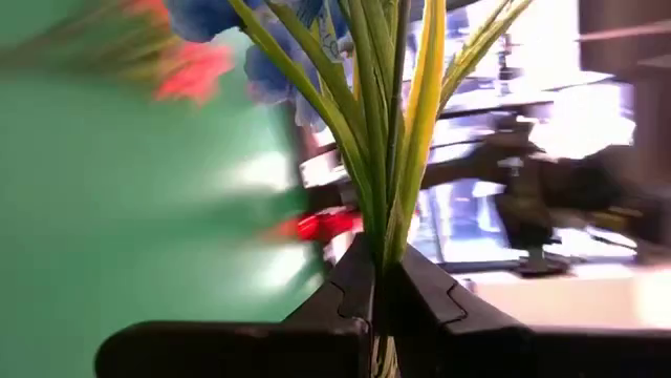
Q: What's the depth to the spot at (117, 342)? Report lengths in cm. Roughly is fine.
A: 4 cm
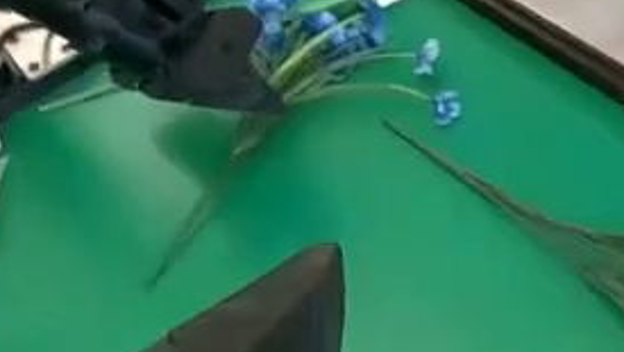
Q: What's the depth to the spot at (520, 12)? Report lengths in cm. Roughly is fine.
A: 61 cm
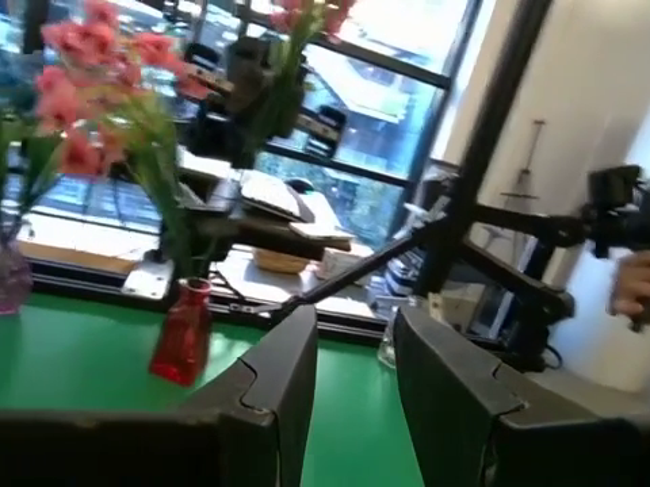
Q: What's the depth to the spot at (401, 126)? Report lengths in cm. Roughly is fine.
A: 359 cm
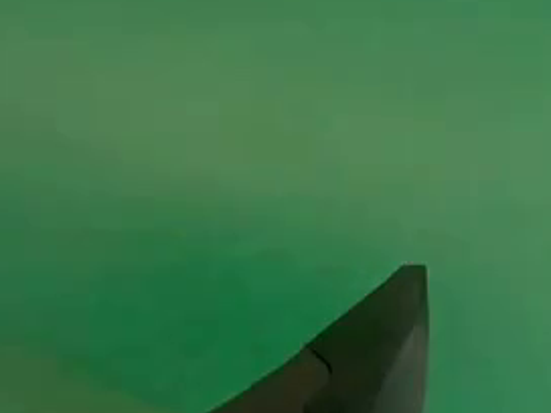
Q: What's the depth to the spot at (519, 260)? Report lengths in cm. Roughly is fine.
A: 20 cm
